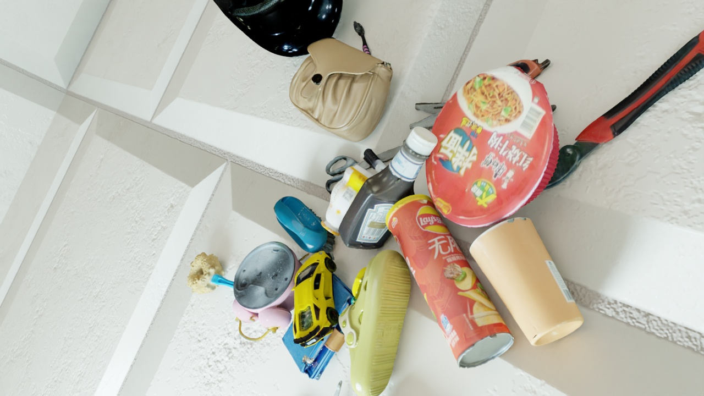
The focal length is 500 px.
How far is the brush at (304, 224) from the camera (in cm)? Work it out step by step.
Opposite edges: (280, 198), (329, 253)
Actual size parallel to the image plane ~ 12.1 cm
Size in pixels = sqrt((329 - 280)**2 + (253 - 198)**2) = 74 px
Distance = focal length * actual size / size in pixels = 500 * 12.1 / 74 = 81.8 cm
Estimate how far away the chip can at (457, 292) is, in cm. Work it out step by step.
Opposite edges: (405, 197), (490, 360)
Actual size parallel to the image plane ~ 22.6 cm
Size in pixels = sqrt((490 - 405)**2 + (360 - 197)**2) = 184 px
Distance = focal length * actual size / size in pixels = 500 * 22.6 / 184 = 61.4 cm
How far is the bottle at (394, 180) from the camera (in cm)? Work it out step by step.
Opposite edges: (422, 127), (354, 247)
Actual size parallel to the image plane ~ 18.8 cm
Size in pixels = sqrt((422 - 354)**2 + (247 - 127)**2) = 138 px
Distance = focal length * actual size / size in pixels = 500 * 18.8 / 138 = 68.1 cm
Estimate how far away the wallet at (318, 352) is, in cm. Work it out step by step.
Opposite edges: (346, 286), (296, 365)
Actual size parallel to the image plane ~ 13.9 cm
Size in pixels = sqrt((346 - 296)**2 + (365 - 286)**2) = 93 px
Distance = focal length * actual size / size in pixels = 500 * 13.9 / 93 = 74.7 cm
